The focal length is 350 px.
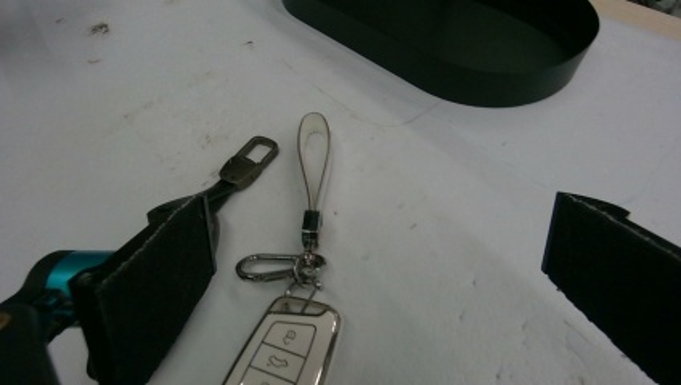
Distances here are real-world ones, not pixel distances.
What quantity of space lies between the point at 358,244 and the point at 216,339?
3.33 inches

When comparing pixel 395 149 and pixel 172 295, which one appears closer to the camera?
pixel 172 295

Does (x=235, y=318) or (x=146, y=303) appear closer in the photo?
(x=146, y=303)

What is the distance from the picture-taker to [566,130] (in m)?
0.231

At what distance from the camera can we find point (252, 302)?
0.575 ft

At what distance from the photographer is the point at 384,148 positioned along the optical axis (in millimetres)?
229

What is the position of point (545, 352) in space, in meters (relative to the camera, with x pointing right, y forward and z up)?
(0.092, 0.156, -0.072)

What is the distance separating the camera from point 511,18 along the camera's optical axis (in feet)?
1.001

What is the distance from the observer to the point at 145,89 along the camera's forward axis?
27.5 cm

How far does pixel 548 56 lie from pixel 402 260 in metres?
0.213

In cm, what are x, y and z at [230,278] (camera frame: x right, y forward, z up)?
(-5.8, 18.3, -4.5)

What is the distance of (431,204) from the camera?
203mm

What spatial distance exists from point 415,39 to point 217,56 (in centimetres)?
16.8

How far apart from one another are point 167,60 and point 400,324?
0.280 m

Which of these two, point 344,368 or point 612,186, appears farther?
point 612,186

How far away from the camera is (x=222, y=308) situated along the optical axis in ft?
0.570

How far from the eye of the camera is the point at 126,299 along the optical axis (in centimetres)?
6.0

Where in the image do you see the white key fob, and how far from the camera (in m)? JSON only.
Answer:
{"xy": [283, 344], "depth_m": 0.149}
